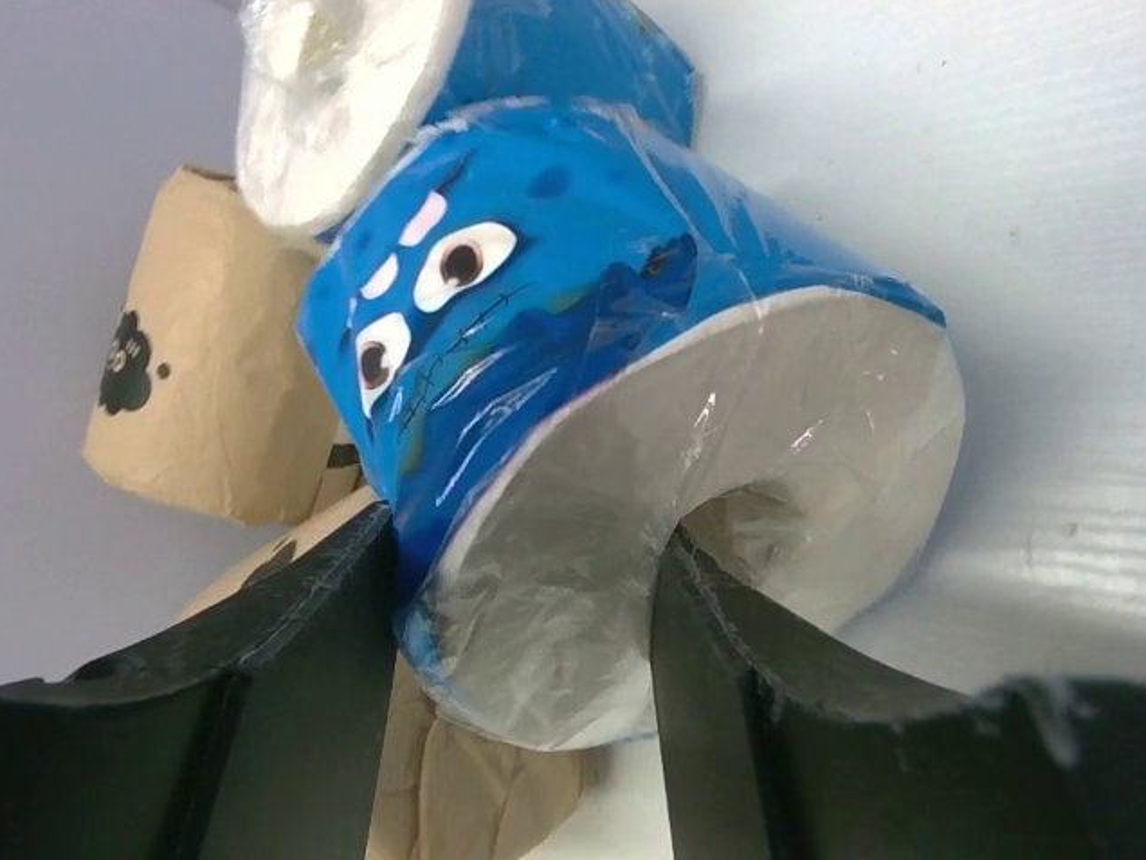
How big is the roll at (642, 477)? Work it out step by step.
Actual span ≈ 13.2 cm
Endpoints: (315, 275), (858, 611)
Span in pixels = √((858 - 315)² + (611 - 275)²) = 639 px
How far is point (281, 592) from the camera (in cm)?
9.8
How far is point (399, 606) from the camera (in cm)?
12.3
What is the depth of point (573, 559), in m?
0.12
